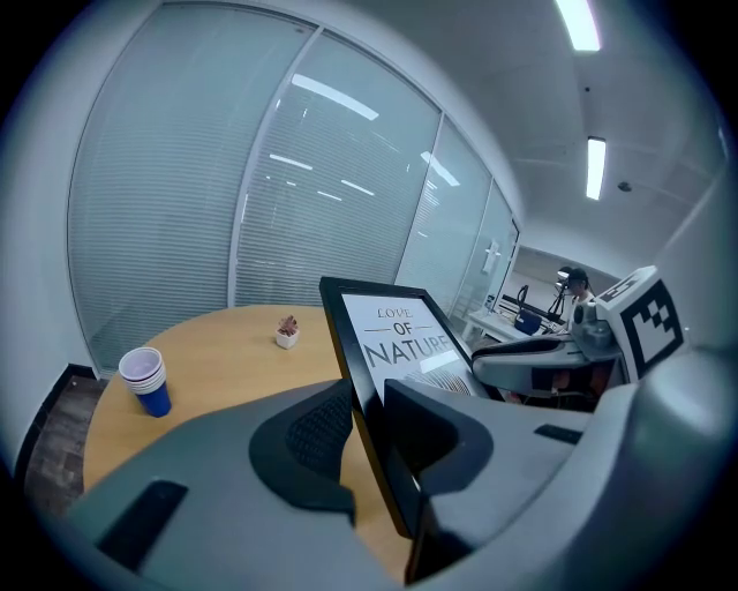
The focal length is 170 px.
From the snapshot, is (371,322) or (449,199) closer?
(371,322)

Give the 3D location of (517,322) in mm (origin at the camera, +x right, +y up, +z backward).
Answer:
(1589, -288, -1519)

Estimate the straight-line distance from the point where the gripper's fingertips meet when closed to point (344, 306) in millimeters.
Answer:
60

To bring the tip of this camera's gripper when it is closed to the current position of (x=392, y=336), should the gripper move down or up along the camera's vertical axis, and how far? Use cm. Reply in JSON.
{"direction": "up", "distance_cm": 2.0}

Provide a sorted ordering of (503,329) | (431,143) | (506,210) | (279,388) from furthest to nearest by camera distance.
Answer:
(506,210) → (503,329) → (431,143) → (279,388)

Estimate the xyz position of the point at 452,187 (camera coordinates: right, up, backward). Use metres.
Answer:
(0.764, 0.982, -1.342)

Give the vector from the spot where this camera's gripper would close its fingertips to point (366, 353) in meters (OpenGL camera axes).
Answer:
(-0.010, 0.011, -0.013)

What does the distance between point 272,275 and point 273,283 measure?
0.048 meters

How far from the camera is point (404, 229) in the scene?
4.078 feet

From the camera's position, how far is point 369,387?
0.107 meters

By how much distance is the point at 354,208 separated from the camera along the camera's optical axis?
989 millimetres

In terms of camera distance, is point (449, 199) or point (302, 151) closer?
point (302, 151)

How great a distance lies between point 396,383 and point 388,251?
1.219m

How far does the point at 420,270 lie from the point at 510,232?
7.899 feet

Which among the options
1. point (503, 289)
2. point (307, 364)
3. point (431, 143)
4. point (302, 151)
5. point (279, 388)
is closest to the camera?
point (279, 388)

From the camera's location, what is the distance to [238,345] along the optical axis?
1.321 ft

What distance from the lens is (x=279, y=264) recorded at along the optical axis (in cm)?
89.1

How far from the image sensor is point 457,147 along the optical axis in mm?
1196

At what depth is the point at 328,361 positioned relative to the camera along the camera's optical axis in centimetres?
46.6

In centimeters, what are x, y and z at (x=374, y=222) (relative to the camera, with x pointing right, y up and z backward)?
(3.9, 48.5, -109.4)

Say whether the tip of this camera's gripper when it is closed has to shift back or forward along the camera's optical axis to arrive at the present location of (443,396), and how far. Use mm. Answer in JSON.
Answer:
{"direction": "back", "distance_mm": 36}

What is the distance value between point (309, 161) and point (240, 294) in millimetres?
804

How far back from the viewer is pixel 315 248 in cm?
96.5

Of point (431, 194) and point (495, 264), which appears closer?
point (431, 194)

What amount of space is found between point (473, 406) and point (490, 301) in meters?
1.829

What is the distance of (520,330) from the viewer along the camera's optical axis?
4.850 ft

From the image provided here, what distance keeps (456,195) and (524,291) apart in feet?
4.159
